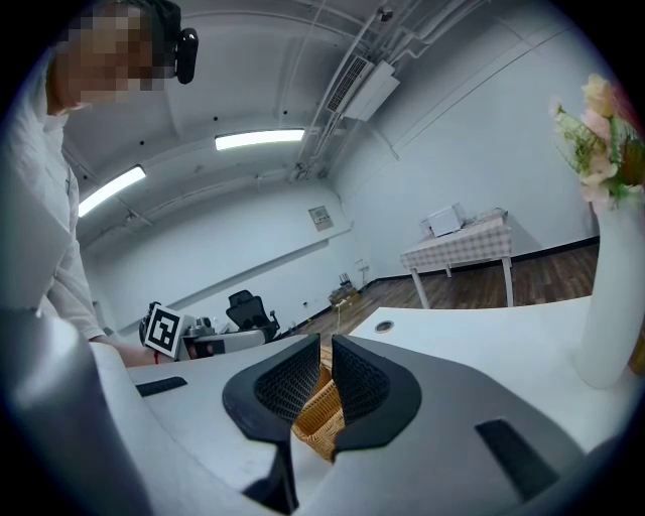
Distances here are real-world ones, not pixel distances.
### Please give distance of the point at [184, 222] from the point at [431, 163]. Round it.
14 ft

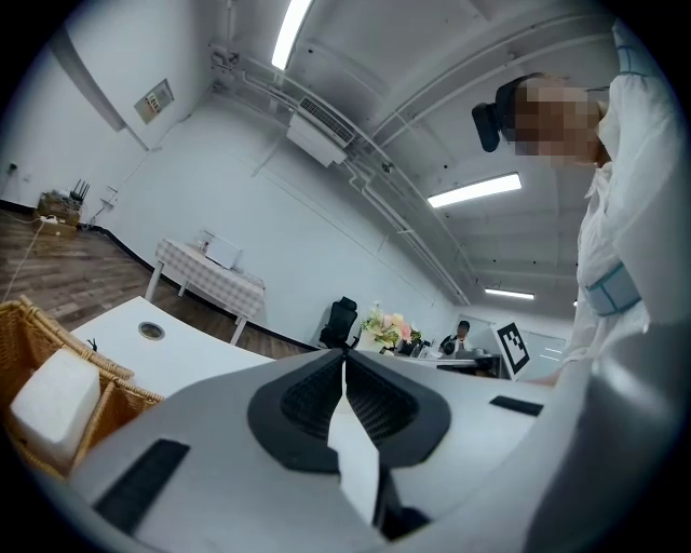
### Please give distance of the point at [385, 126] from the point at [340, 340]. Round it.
11 ft

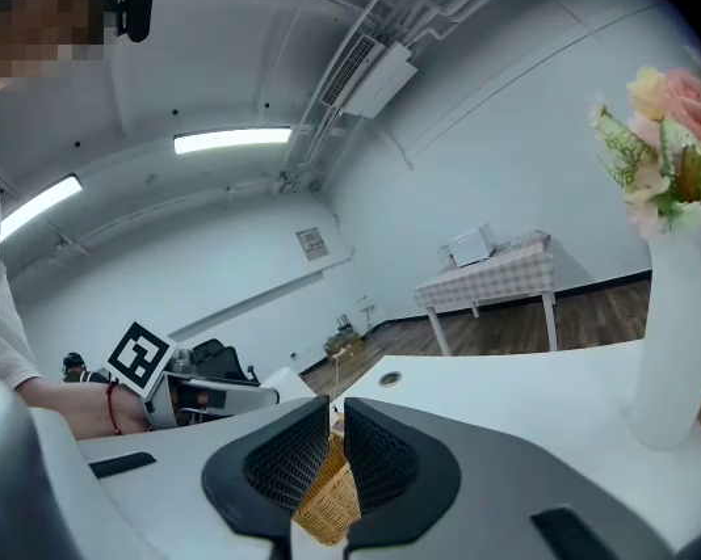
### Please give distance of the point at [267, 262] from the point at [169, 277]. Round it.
5 ft

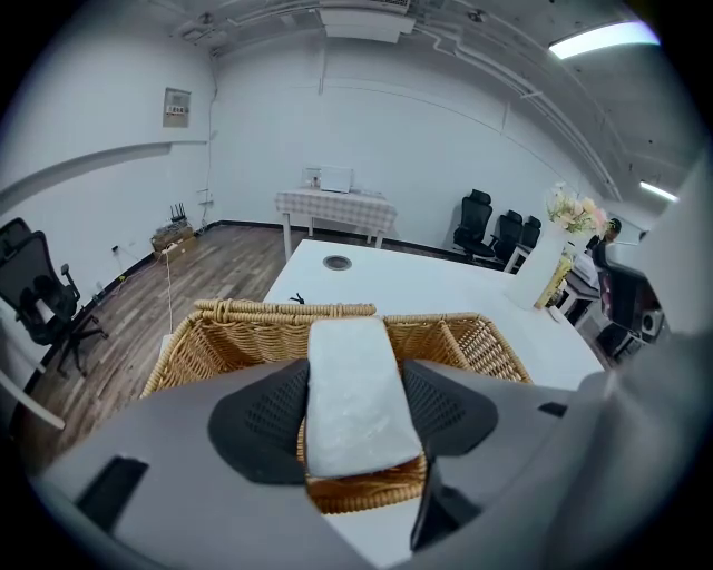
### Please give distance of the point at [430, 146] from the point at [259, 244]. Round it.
9 ft

